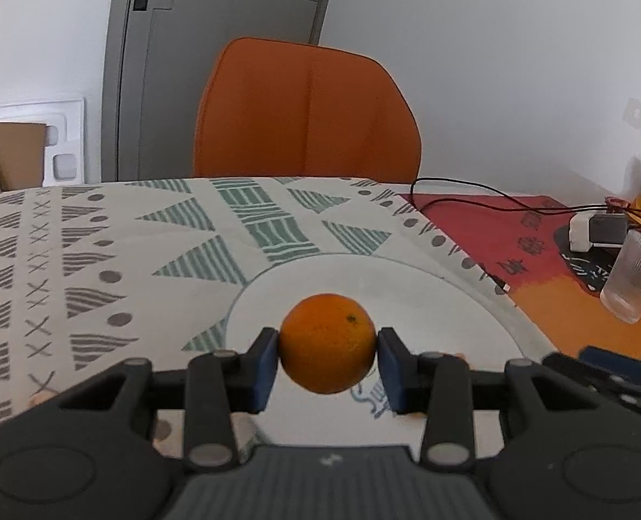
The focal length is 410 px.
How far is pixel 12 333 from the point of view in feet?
0.71

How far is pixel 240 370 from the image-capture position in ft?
0.34

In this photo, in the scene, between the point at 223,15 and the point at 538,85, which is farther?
the point at 223,15

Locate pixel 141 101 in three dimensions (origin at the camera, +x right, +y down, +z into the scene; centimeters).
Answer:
(-71.3, -61.6, 140.1)

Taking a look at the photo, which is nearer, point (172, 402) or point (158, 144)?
point (172, 402)

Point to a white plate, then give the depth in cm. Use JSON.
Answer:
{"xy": [449, 297], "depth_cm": 31.2}

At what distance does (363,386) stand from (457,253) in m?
0.22

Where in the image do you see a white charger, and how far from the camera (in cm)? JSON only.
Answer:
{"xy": [582, 231], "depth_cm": 53.8}

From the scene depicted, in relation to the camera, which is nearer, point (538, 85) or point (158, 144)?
point (538, 85)

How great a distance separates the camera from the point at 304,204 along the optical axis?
0.47 m

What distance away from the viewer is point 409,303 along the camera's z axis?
1.030 ft

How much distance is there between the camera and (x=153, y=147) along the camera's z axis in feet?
5.02

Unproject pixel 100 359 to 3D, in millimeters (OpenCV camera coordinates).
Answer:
(-142, 65, 229)

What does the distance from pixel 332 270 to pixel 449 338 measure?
0.10 metres

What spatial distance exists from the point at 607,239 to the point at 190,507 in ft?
2.21

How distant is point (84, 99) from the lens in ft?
4.22

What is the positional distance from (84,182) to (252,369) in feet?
5.44

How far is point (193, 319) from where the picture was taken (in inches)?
10.99

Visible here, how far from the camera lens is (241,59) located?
642mm
